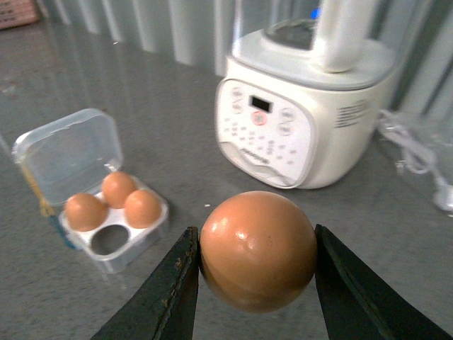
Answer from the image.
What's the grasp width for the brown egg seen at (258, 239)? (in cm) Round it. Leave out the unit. 4
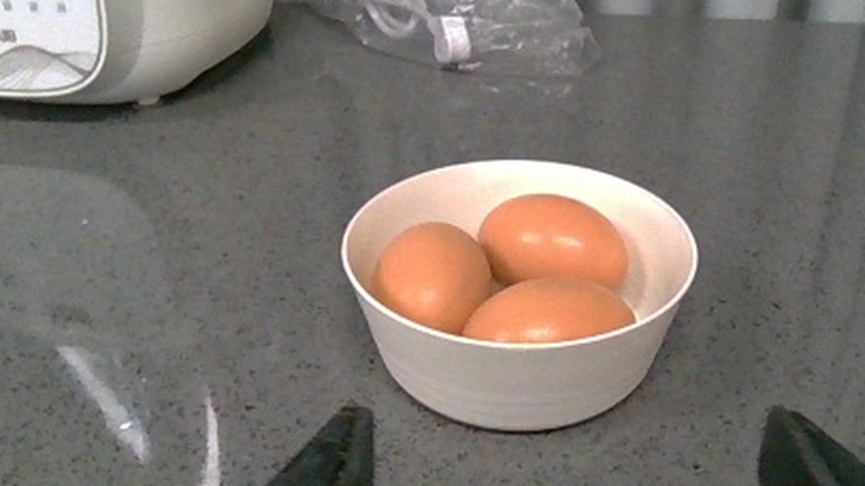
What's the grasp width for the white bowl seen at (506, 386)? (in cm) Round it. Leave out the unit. 11
